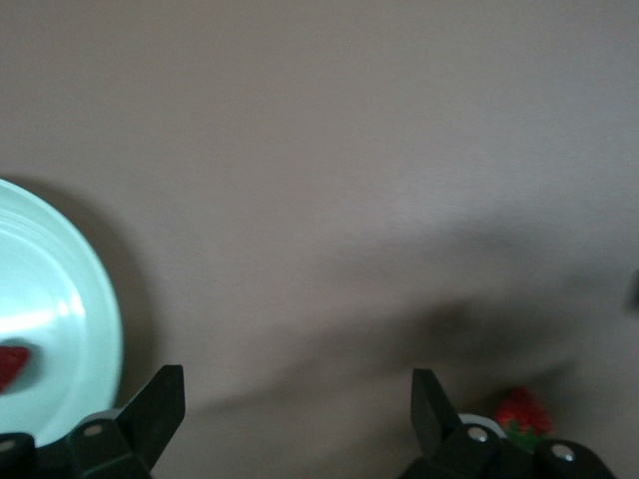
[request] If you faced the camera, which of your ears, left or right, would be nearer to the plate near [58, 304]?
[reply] right
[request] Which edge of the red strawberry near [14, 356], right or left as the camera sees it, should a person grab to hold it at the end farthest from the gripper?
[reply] left
